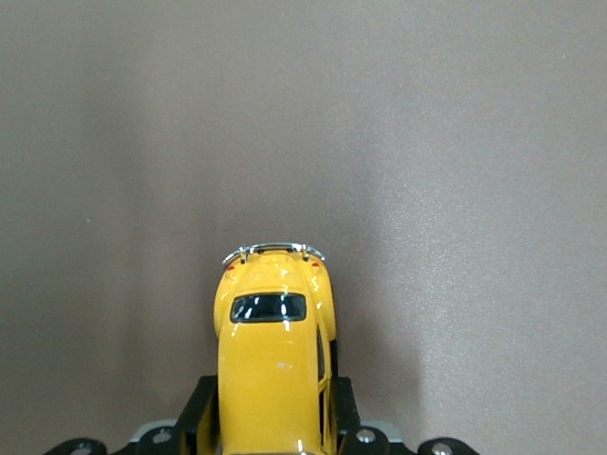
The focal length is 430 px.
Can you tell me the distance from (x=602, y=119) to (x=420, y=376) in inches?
5.00

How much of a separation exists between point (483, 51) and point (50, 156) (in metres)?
0.191

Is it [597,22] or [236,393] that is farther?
[597,22]

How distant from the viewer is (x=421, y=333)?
0.171 meters

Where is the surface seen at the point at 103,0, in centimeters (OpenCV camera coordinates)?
(-9.0, -10.2, 19.3)

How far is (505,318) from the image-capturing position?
0.555 feet

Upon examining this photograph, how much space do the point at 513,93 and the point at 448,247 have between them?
6.9cm

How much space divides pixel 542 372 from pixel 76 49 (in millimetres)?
239

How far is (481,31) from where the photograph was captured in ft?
0.590

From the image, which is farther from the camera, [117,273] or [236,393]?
[117,273]

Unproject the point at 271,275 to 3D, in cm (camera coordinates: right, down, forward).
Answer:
(-1.1, 1.7, 14.9)

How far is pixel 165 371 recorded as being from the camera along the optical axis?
176 mm

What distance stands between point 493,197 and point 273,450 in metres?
0.126

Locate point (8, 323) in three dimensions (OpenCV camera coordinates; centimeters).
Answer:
(-12.8, 4.2, 18.3)

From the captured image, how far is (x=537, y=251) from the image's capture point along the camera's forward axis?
6.71 inches

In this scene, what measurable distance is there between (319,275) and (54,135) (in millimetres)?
133

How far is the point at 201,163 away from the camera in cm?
18.3

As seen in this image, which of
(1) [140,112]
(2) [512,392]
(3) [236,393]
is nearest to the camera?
(3) [236,393]

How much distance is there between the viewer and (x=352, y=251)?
17.5cm

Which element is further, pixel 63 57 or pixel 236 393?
pixel 63 57

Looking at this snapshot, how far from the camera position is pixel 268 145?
0.595 ft

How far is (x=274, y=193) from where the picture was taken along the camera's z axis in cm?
18.0

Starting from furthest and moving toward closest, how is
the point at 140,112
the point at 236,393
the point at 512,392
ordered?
1. the point at 140,112
2. the point at 512,392
3. the point at 236,393
